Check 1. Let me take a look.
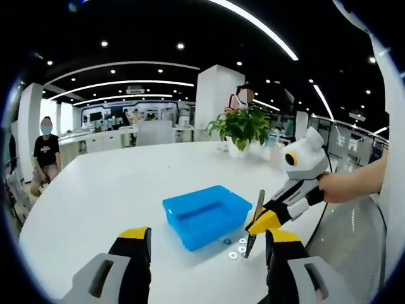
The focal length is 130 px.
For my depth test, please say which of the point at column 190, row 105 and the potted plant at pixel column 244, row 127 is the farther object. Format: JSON {"estimate": "point at column 190, row 105"}
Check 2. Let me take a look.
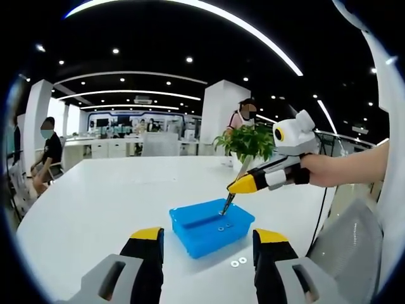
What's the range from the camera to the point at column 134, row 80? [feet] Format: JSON {"estimate_ft": 10.2}
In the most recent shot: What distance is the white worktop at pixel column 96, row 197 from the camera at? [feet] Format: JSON {"estimate_ft": 1.1}
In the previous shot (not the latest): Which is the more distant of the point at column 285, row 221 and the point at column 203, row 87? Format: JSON {"estimate": "point at column 203, row 87"}
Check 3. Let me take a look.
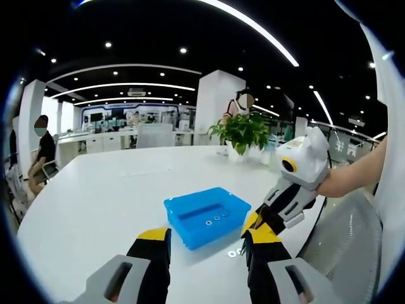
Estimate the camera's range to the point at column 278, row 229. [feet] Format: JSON {"estimate_ft": 0.5}
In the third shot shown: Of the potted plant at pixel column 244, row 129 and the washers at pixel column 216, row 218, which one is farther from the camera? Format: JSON {"estimate": "potted plant"}
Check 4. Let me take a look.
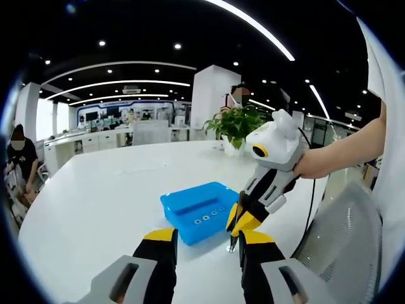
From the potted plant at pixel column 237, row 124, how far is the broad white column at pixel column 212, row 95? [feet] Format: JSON {"estimate_ft": 8.1}
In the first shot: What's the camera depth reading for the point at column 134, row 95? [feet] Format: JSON {"estimate_ft": 13.2}
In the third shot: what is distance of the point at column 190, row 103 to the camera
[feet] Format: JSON {"estimate_ft": 15.6}
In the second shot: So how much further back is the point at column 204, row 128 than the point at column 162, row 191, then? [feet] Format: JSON {"estimate_ft": 10.1}
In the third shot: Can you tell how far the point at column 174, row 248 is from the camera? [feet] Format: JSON {"estimate_ft": 0.7}
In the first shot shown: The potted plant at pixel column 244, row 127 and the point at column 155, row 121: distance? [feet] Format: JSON {"estimate_ft": 4.2}
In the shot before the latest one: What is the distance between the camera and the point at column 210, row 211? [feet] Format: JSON {"estimate_ft": 1.1}
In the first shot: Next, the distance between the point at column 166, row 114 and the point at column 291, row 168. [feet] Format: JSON {"estimate_ft": 11.1}
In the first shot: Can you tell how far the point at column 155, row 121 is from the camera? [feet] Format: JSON {"estimate_ft": 5.1}
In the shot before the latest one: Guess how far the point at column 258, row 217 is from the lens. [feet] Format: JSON {"estimate_ft": 0.6}
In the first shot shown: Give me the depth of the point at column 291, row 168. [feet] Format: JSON {"estimate_ft": 0.7}
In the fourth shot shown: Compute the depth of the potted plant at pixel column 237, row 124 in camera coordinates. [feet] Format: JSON {"estimate_ft": 2.3}
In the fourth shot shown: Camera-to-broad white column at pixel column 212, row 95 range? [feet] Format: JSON {"estimate_ft": 9.1}
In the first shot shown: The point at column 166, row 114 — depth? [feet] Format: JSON {"estimate_ft": 10.2}
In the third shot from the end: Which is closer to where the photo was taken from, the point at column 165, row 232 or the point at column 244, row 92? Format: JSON {"estimate": "point at column 165, row 232"}
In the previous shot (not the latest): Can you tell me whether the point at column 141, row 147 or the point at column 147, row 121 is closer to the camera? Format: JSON {"estimate": "point at column 141, row 147"}
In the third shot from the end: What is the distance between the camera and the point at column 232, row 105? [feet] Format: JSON {"estimate_ft": 9.9}
